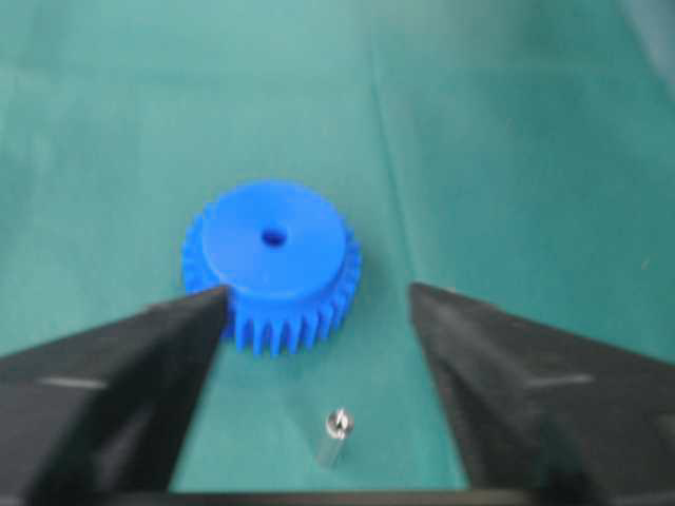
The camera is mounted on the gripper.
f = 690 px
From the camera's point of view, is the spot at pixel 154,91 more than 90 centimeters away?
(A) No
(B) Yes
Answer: A
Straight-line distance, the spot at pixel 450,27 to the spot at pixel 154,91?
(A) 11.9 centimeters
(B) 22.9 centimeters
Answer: B
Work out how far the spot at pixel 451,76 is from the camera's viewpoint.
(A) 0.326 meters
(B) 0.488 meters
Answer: B
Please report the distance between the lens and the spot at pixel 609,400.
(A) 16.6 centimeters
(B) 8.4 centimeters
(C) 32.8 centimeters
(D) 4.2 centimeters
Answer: B
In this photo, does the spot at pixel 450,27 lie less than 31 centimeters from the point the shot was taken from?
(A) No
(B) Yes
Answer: A
